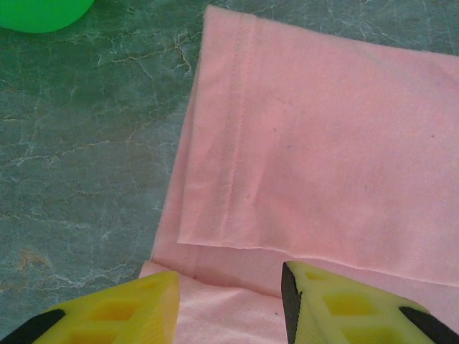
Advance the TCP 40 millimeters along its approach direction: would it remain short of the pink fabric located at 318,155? Yes
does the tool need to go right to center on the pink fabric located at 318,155 Yes
